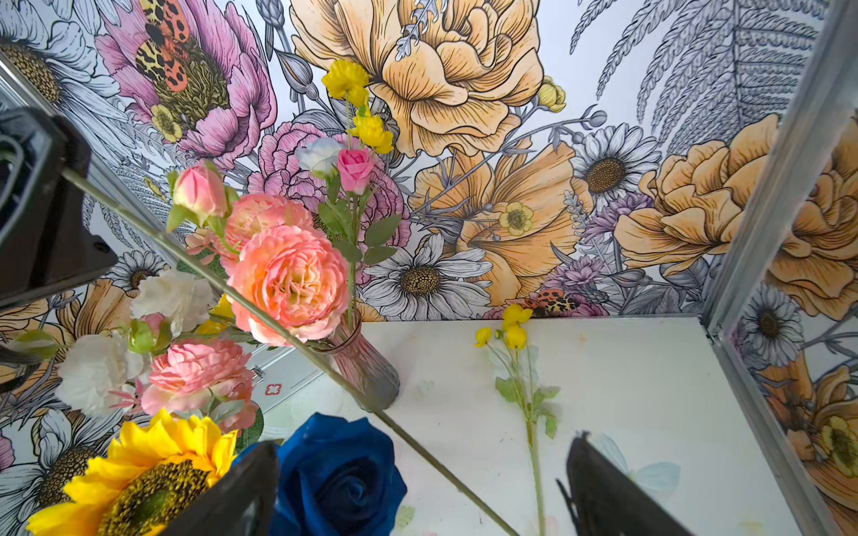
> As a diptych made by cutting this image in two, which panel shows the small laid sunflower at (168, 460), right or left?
left
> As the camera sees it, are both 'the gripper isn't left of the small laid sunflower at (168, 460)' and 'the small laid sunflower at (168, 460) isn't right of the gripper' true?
yes
